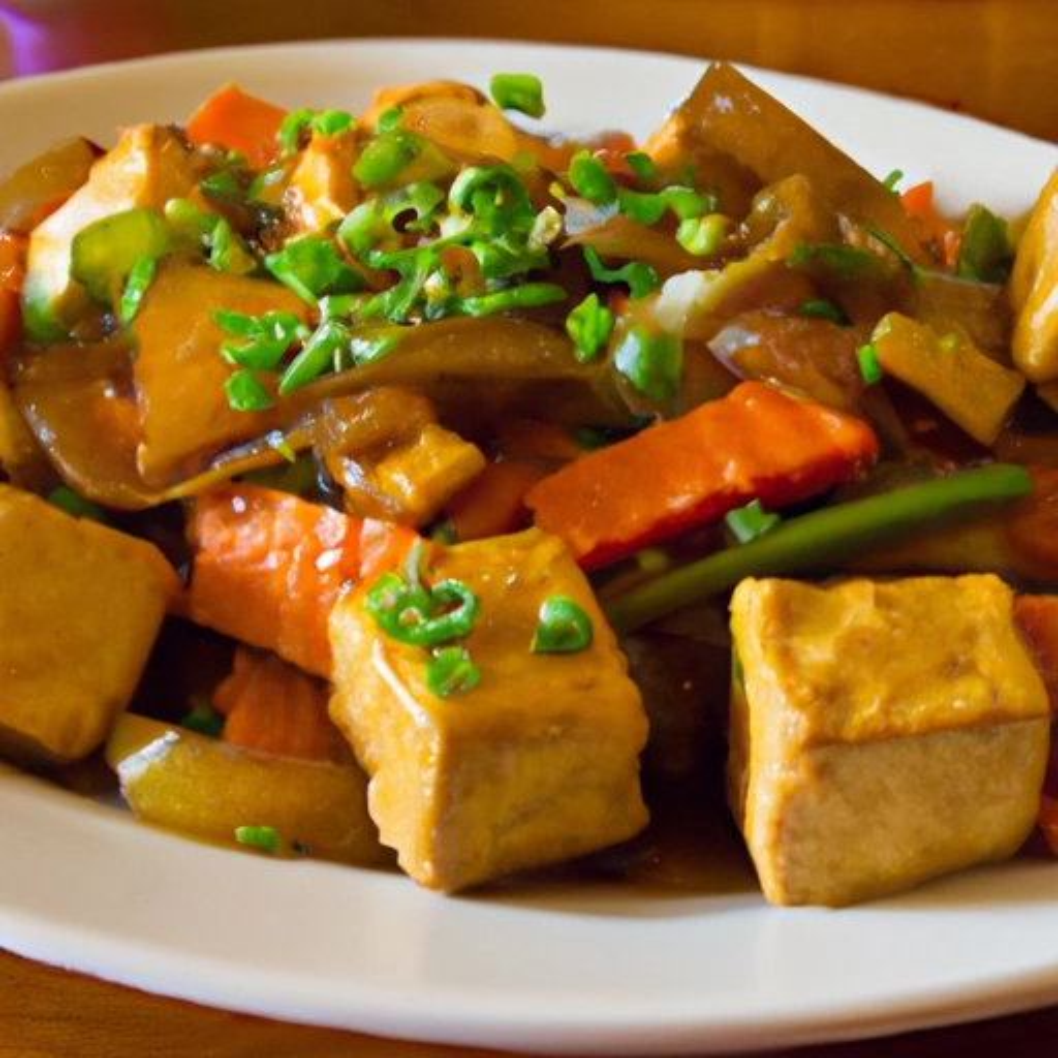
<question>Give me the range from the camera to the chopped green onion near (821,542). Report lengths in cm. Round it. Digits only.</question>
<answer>22</answer>
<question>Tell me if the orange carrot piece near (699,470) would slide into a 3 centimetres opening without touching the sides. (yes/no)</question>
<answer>Yes.</answer>
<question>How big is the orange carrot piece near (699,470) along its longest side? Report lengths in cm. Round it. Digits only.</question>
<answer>4</answer>
